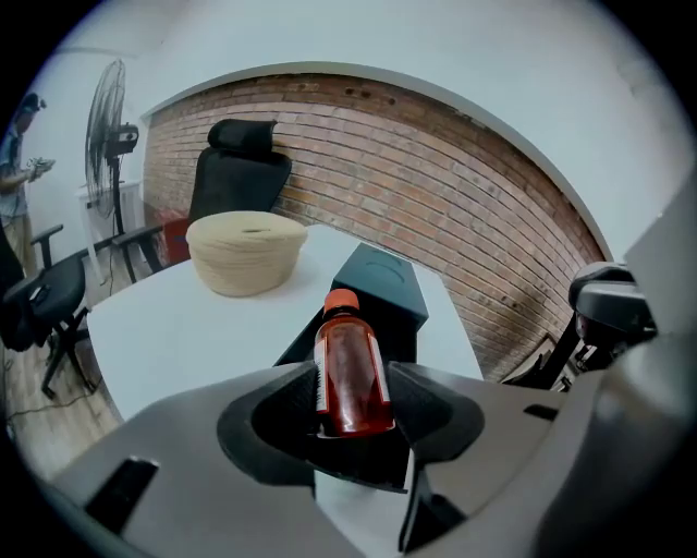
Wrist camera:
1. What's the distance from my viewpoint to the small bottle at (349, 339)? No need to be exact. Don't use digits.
Ninety-nine millimetres.
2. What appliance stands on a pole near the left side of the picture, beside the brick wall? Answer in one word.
Fan
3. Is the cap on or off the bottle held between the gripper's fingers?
The cap is on the bottle.
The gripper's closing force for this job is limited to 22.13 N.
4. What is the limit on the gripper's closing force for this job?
The closing force is limited to 22.13 N.
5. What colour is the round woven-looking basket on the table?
Beige or cream
